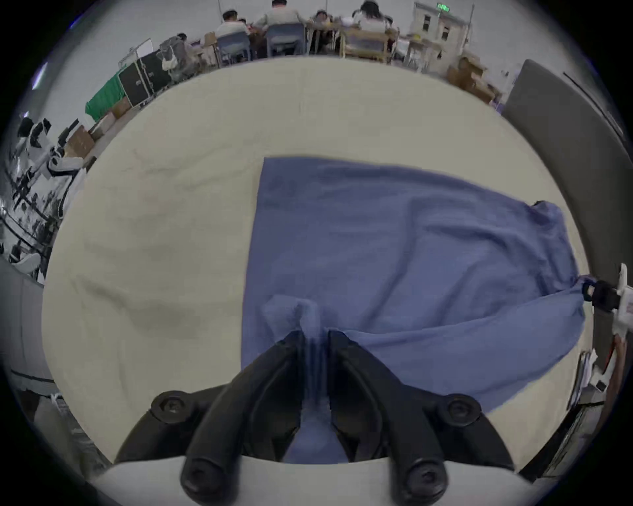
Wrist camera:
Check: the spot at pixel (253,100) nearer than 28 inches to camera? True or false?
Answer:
true
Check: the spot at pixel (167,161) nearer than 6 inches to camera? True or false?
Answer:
false
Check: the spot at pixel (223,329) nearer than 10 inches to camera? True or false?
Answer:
true
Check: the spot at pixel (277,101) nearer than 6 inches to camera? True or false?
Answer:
false
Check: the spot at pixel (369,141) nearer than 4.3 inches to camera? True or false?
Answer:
false
